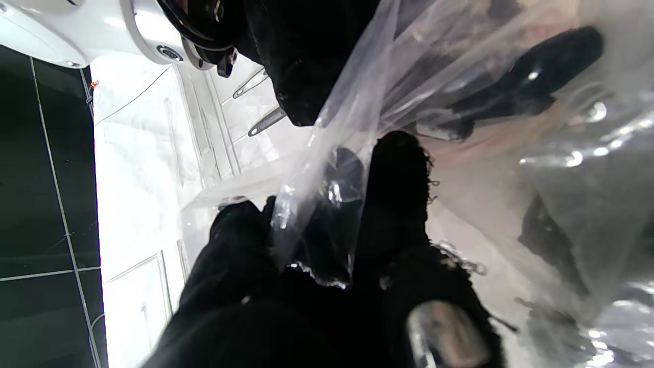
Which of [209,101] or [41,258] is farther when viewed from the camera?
[41,258]

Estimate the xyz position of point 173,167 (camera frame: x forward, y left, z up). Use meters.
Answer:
(0.678, 0.372, 0.057)

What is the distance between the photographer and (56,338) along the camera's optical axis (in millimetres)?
1665

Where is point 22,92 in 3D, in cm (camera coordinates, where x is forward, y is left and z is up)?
(190.4, 212.6, 69.1)

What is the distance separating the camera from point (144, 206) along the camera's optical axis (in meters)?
0.675

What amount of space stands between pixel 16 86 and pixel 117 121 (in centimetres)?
196.7

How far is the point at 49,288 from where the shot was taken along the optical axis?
1708 mm

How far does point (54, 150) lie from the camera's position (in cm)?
192.8

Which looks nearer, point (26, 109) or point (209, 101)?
point (209, 101)

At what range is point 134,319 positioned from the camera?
0.607m

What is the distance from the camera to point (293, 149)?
58.0 centimetres

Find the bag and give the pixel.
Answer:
[327,153]

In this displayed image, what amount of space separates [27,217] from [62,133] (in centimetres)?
63.6

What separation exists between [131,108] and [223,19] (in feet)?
2.788

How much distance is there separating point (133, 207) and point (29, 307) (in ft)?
5.621

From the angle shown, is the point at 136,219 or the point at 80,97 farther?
the point at 80,97

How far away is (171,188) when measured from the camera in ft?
2.178

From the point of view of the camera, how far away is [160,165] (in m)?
0.694
